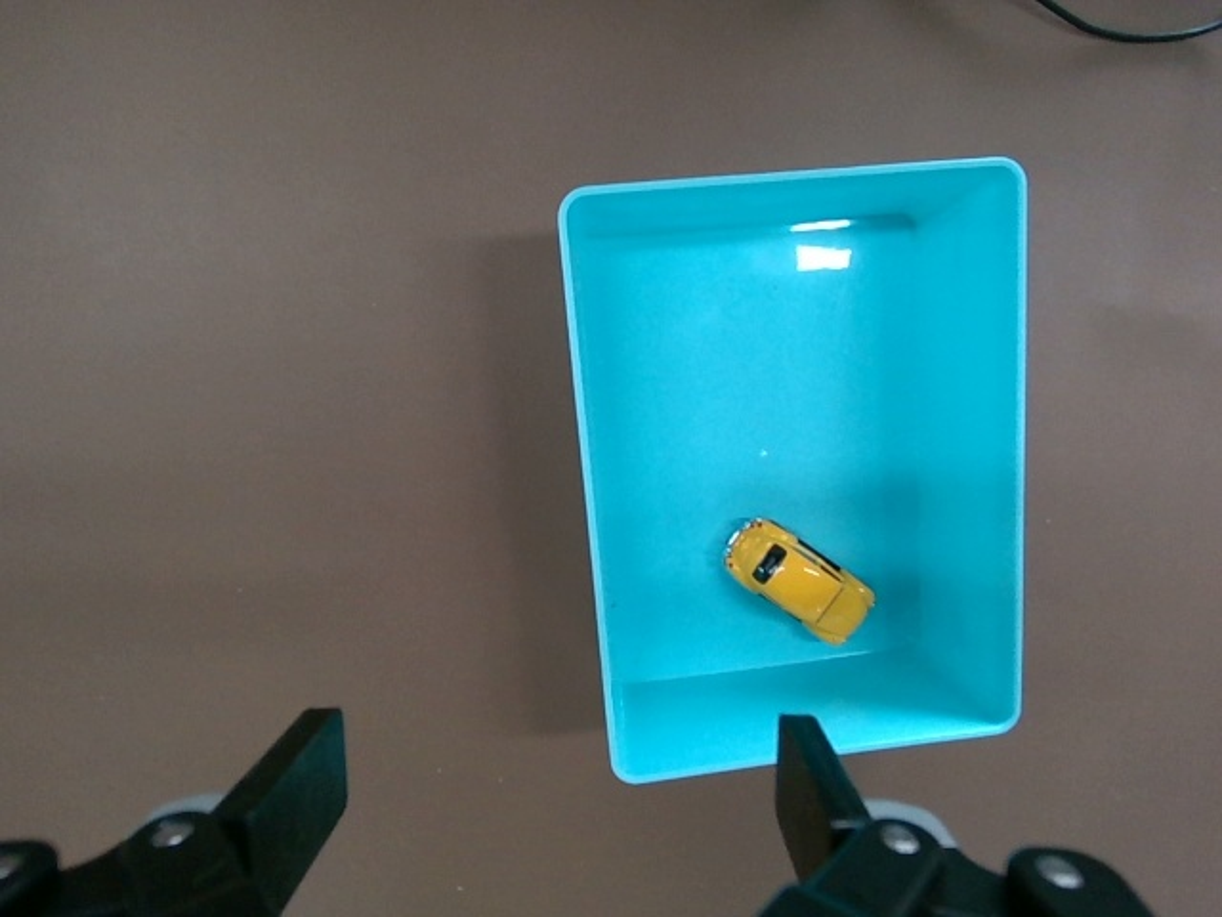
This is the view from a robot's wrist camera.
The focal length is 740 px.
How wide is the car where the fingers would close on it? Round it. 4 cm
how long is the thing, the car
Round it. 10 cm
